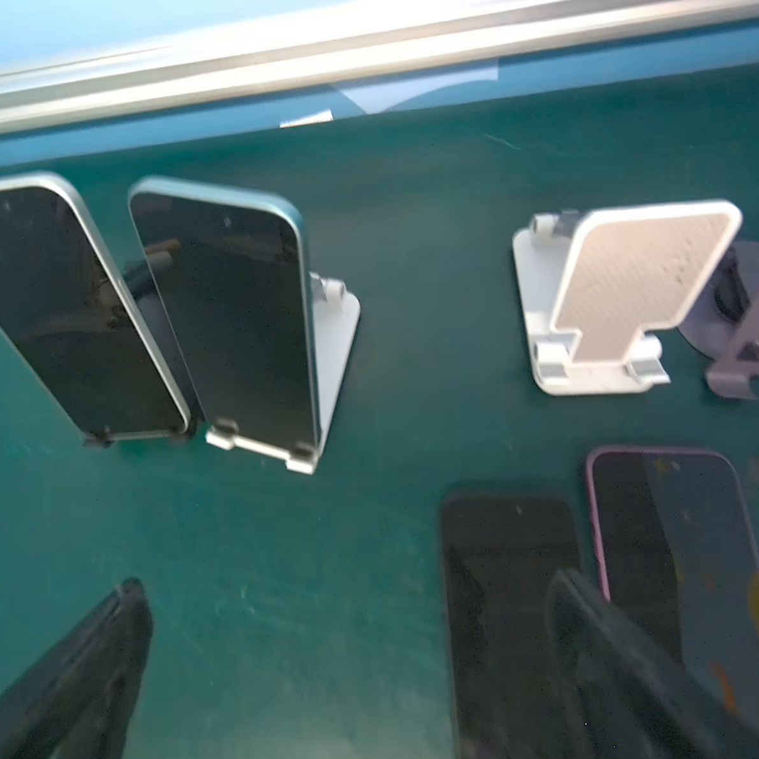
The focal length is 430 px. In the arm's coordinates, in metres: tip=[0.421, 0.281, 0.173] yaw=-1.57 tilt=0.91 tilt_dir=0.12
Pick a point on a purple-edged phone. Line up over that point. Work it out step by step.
Purple-edged phone: at (679, 566)
Where the gripper would land: (377, 582)
Gap right in the picture ≈ 0.153 m
Gap up in the picture ≈ 0.006 m
Picture right, in the arm's axes = (cos(yaw), sin(yaw)) = (cos(-1.57), sin(-1.57)) = (0.001, -1.000)
Picture up, in the arm's axes = (-sin(yaw), cos(yaw)) = (1.000, 0.001)
Move = gap right × picture right + gap up × picture up = 0.153 × (0.001, -1.000) + 0.006 × (1.000, 0.001) = (0.006, -0.153) m
New position = tip + move = (0.421, 0.281) + (0.006, -0.153) = (0.427, 0.128) m
Distance to move = √(0.006² + (-0.153)²) = 0.153 m
Already lined up (within 0.02 m)? 0.153 ≥ 0.02, so no
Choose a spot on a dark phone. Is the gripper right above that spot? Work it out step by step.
Dark phone: at (505, 534)
Where the gripper would land: (377, 582)
Gap right in the picture ≈ 0.071 m
Gap up in the picture ≈ 0.022 m
Picture right, in the arm's axes = (cos(yaw), sin(yaw)) = (cos(-1.57), sin(-1.57)) = (0.001, -1.000)
Picture up, in the arm's axes = (-sin(yaw), cos(yaw)) = (1.000, 0.001)
Move = gap right × picture right + gap up × picture up = 0.071 × (0.001, -1.000) + 0.022 × (1.000, 0.001) = (0.022, -0.071) m
New position = tip + move = (0.421, 0.281) + (0.022, -0.071) = (0.443, 0.210) m
Distance to move = √(0.022² + (-0.071)²) = 0.074 m
Lined up (within 0.02 m)? 0.074 ≥ 0.02, so no
